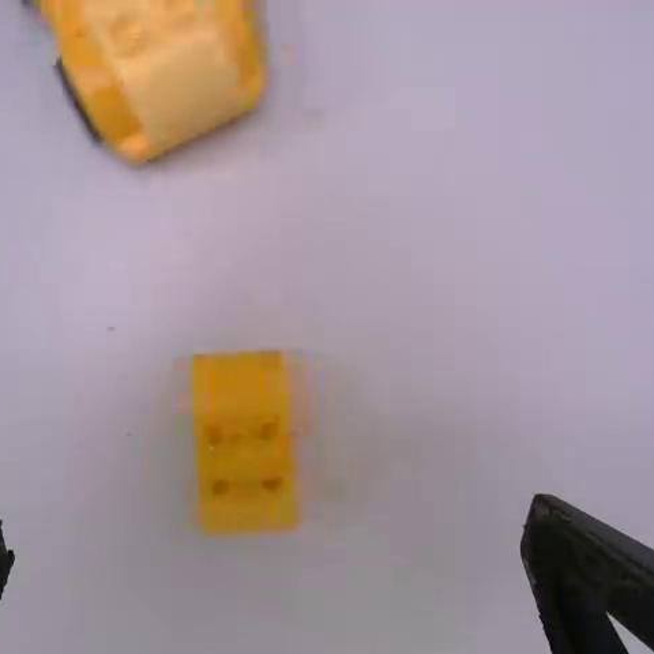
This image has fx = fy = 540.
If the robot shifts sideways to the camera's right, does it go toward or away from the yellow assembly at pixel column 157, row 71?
away from
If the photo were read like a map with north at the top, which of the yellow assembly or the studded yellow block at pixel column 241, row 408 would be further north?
the yellow assembly
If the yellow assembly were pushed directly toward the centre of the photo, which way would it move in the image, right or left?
right
